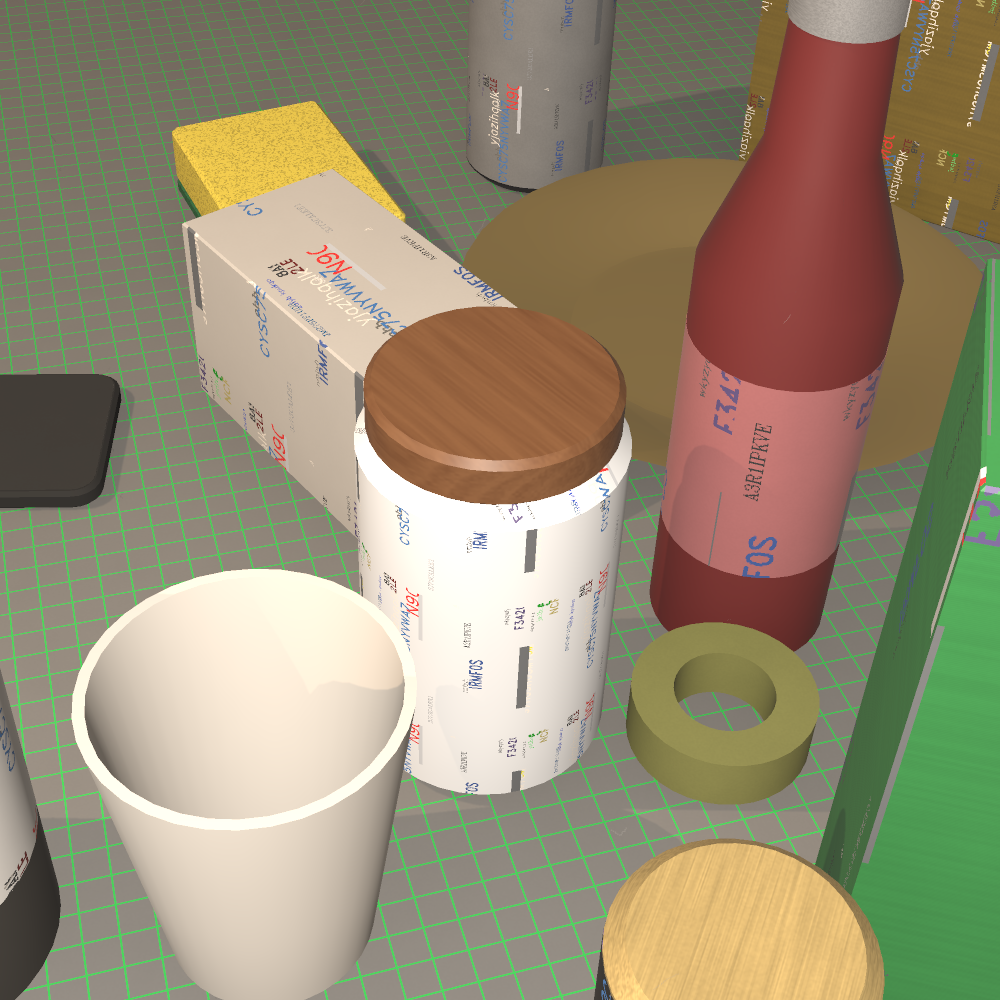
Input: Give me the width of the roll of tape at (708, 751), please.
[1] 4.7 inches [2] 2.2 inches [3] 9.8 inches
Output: [2] 2.2 inches
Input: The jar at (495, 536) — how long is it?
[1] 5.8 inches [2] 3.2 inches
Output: [1] 5.8 inches
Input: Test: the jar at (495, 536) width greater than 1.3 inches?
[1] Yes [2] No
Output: [1] Yes
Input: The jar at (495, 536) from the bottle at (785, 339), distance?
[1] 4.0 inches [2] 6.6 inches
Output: [1] 4.0 inches
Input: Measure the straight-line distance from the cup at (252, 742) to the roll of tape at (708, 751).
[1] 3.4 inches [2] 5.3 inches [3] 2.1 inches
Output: [2] 5.3 inches
